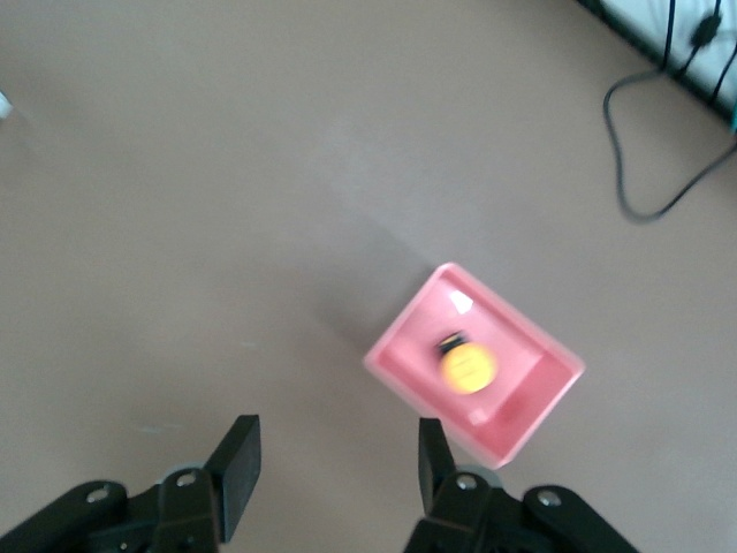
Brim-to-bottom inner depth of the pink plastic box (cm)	6.5 cm
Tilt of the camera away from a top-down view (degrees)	3°
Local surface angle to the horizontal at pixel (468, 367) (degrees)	2°
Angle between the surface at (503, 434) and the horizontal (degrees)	84°
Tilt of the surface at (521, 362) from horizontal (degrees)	2°
